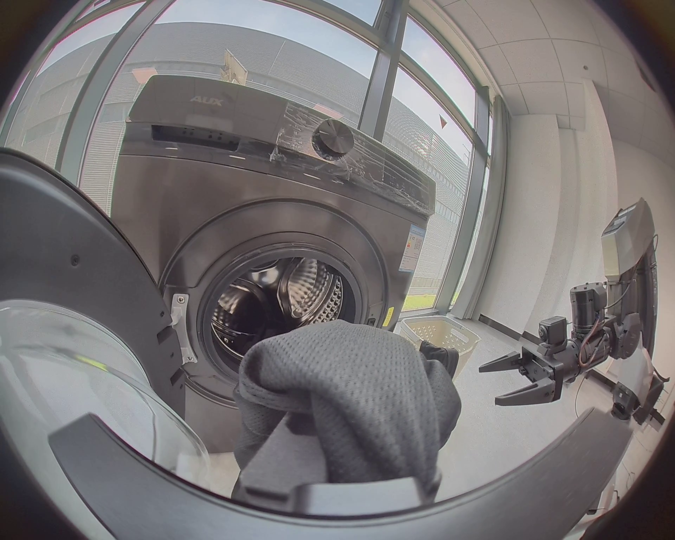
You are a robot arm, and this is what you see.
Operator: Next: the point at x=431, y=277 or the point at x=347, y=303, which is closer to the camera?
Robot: The point at x=347, y=303.
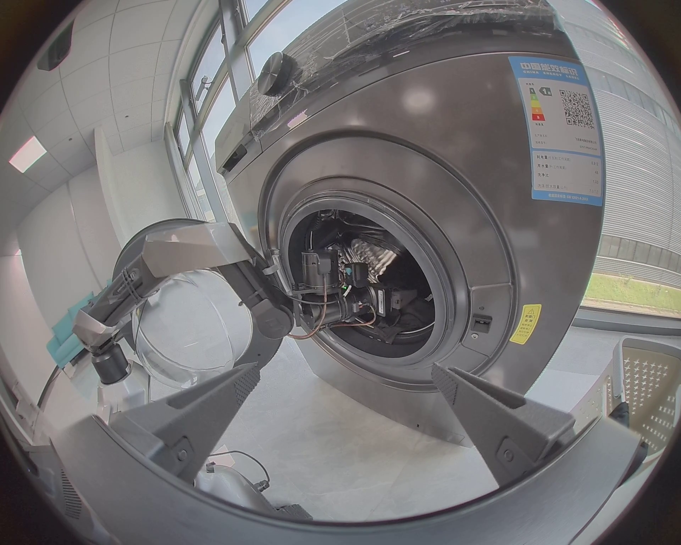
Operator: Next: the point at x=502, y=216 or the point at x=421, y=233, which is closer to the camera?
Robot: The point at x=502, y=216.
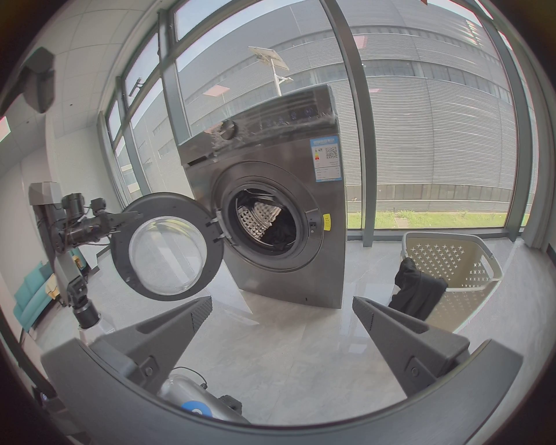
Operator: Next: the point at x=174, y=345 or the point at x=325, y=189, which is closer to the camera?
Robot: The point at x=174, y=345.
